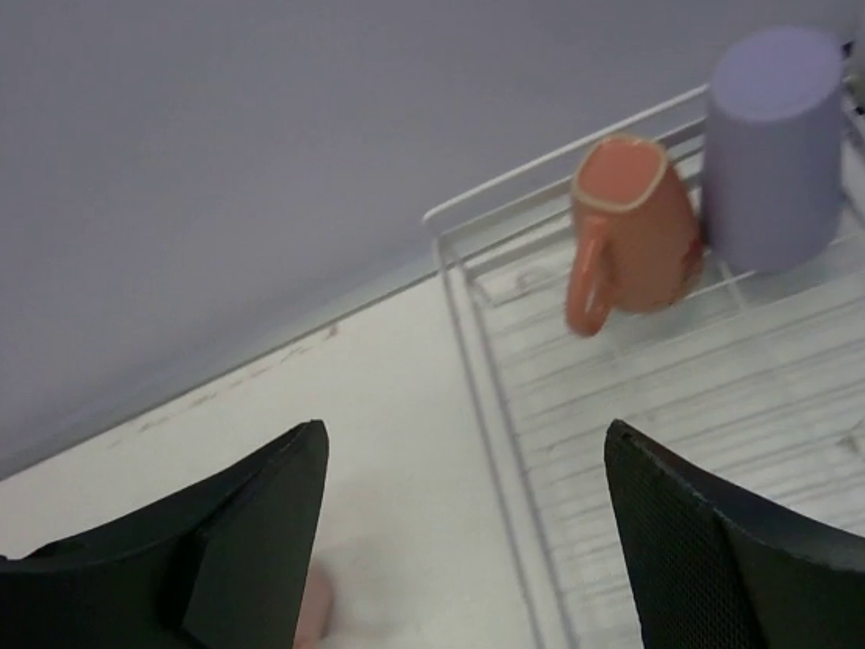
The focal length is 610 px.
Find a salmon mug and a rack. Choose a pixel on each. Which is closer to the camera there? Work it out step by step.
Salmon mug: at (639, 249), depth ≈ 35.5 cm
Rack: at (798, 382), depth ≈ 40.4 cm
Comparison: 35.5 < 40.4
Closer: salmon mug
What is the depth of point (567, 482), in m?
0.438
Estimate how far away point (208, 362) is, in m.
0.625
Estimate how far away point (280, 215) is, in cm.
48.8
